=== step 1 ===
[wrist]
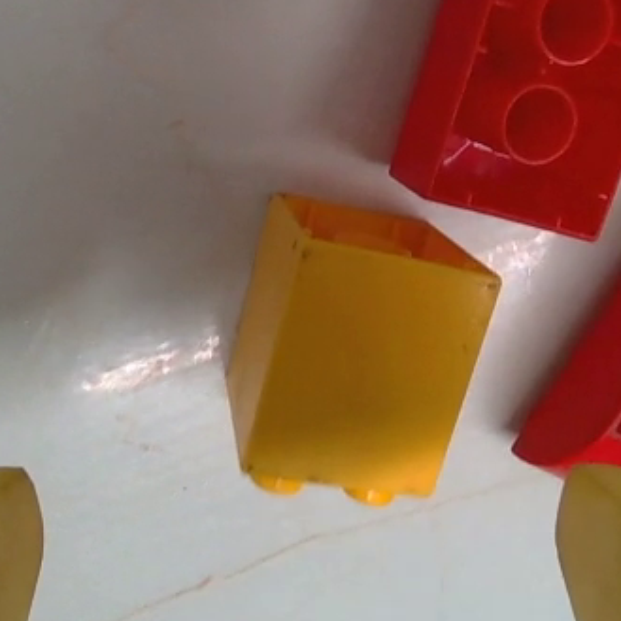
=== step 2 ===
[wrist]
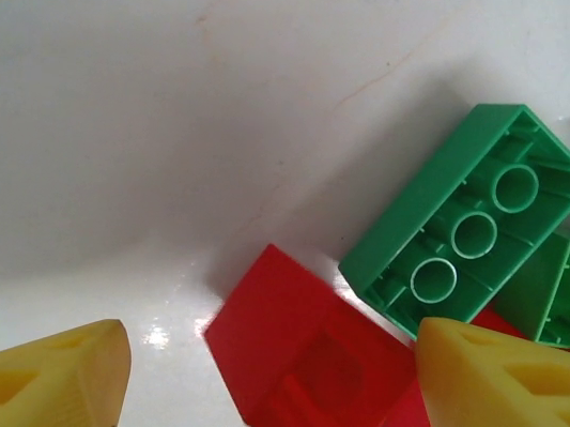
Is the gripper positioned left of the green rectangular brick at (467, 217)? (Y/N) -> Y
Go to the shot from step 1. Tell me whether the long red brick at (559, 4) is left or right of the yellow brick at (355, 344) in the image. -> Right
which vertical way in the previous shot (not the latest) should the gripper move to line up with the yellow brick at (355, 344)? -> Up
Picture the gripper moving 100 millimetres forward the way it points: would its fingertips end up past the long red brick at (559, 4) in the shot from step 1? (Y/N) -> Y
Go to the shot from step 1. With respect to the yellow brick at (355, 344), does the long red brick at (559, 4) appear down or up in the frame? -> Up
